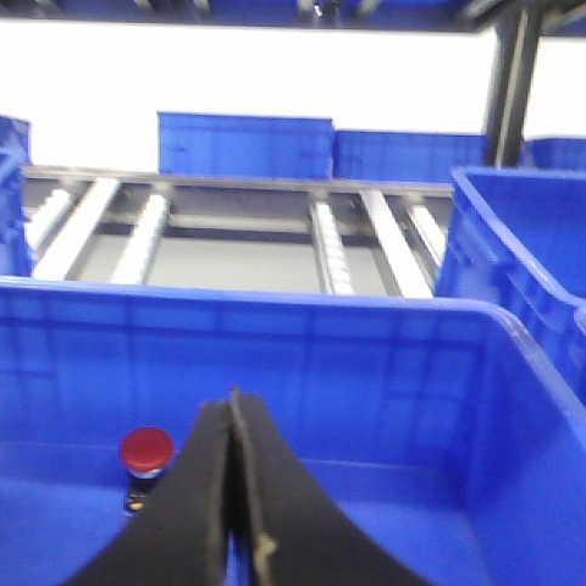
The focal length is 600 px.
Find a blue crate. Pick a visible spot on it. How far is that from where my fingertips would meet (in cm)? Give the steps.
Where the fingertips would meet: at (231, 442), depth: about 11.7 cm
Blue crate: at (211, 145), depth: about 124.8 cm
Forward = object depth - fingertip depth = 124.8 - 11.7 = 113.1 cm
Right of the fingertips: about -3.5 cm
Down from the fingertips: about -31.2 cm
Distance = sqrt(forward^2 + right^2 + down^2) = sqrt(113.1^2 + (-3.5)^2 + (-31.2)^2) = 117.4 cm
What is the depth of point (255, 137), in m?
1.236
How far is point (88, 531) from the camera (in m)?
0.439
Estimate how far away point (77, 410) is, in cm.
48.8
